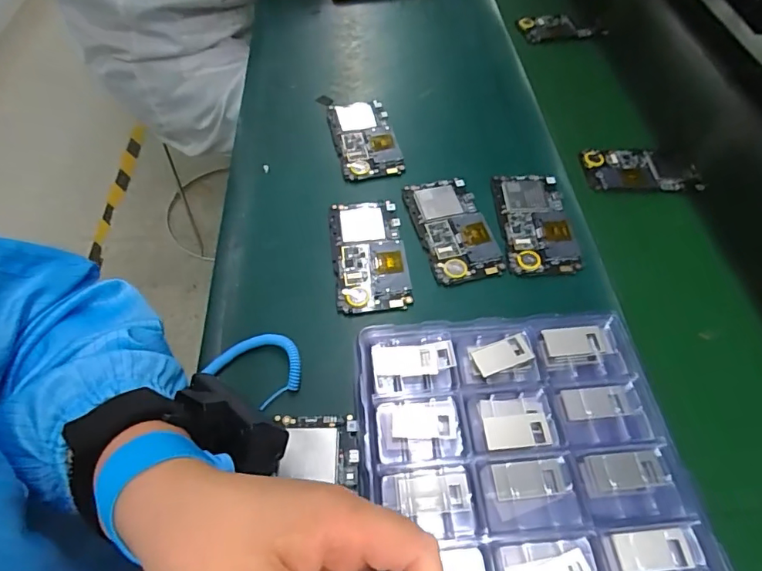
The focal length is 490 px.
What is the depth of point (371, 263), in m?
0.461
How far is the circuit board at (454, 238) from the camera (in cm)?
48.0
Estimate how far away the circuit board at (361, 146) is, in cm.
55.8
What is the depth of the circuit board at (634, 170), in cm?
54.4
